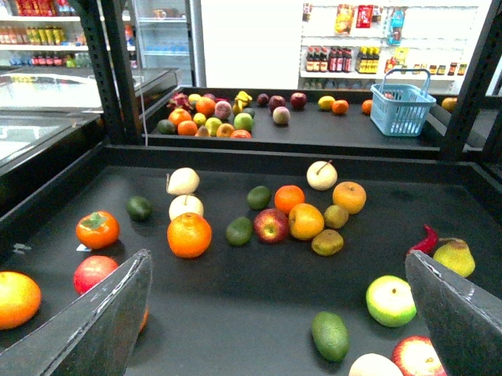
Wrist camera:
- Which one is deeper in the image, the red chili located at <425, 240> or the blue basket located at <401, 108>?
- That's the blue basket.
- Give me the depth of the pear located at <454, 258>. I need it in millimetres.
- The camera is 614 mm from the pear located at <454, 258>.
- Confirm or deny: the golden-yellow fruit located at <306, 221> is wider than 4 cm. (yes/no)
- Yes
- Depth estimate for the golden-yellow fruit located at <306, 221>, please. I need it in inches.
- Its depth is about 28.1 in.
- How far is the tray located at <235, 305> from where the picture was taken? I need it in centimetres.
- 58.3 cm.
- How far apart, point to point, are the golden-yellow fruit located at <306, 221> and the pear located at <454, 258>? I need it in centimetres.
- My estimate is 30.2 cm.
